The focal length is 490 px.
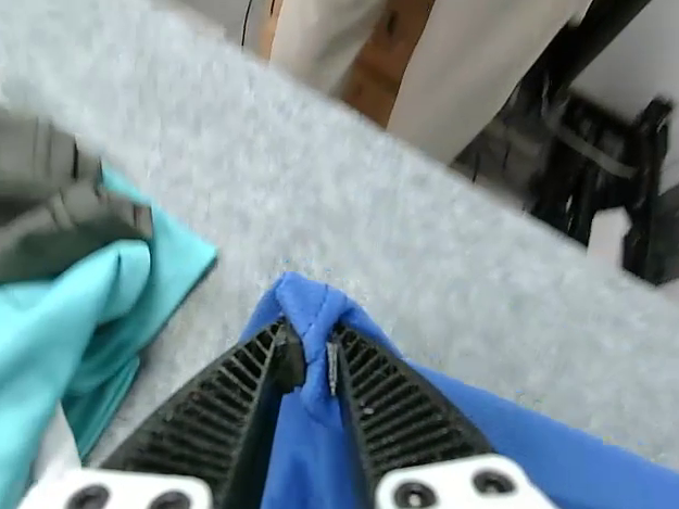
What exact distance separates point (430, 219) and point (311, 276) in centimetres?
9.4

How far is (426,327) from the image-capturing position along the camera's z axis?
11.61 inches

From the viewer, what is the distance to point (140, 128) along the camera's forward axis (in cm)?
30.9

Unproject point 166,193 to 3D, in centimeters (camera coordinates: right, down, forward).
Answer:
(-10.3, -3.6, 29.3)

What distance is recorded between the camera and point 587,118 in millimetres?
1031

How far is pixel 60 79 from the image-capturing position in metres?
0.311

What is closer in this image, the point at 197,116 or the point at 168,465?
the point at 168,465

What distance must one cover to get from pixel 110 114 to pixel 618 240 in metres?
0.873

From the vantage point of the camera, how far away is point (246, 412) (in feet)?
0.311

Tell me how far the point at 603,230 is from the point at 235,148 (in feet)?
2.678

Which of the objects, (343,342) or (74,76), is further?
(74,76)

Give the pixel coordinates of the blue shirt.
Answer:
[311, 313]

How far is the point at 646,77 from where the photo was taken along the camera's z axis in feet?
3.219

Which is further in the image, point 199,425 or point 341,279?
point 341,279

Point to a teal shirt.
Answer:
[93, 320]

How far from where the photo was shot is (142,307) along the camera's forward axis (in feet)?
0.844

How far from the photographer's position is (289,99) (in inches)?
13.77

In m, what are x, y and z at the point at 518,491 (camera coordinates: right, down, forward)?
(0.026, 0.034, 0.073)

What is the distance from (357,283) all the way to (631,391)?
0.181 metres
